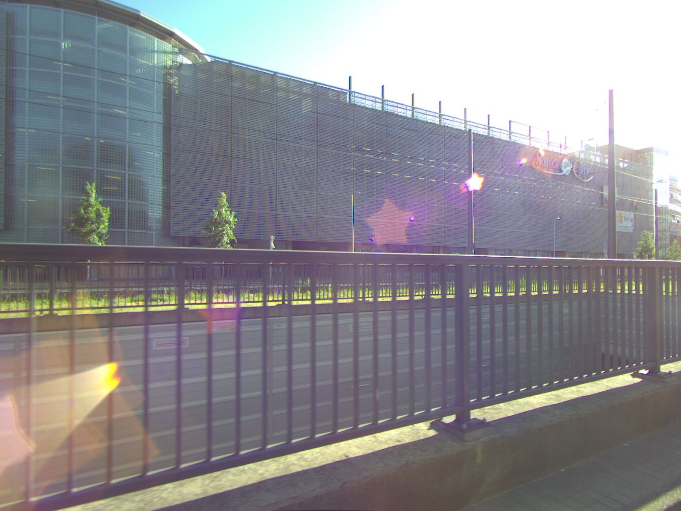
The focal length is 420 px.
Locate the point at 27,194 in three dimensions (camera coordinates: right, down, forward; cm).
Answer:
(-2752, -512, 3602)

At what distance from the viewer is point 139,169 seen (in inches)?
1602

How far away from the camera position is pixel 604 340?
362 cm

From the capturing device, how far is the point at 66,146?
3687 cm

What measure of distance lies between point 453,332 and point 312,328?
16.6 feet

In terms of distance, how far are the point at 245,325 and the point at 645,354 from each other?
25.7 feet

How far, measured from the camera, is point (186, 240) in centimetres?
4490

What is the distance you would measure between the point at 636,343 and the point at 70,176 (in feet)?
143

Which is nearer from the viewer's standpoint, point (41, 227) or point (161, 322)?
point (161, 322)

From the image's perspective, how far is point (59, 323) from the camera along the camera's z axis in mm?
7873

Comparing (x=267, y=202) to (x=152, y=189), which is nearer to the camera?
(x=152, y=189)

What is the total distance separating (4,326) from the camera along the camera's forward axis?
7.46 metres

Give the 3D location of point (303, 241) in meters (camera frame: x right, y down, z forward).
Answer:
(-5.18, -1.82, 57.41)

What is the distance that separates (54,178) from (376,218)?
3616 centimetres

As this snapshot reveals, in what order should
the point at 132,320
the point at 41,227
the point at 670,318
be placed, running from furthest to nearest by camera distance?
the point at 41,227 → the point at 132,320 → the point at 670,318

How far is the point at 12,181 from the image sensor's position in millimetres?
35948

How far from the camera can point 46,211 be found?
36.3m

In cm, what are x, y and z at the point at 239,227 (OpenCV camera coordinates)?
(-1120, -295, 4604)

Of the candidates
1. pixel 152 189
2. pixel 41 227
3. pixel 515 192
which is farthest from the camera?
pixel 515 192

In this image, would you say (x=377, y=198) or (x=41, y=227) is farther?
(x=377, y=198)

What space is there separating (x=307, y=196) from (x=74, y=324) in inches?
1762

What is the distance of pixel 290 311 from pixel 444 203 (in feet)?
183

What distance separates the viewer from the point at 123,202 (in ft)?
129
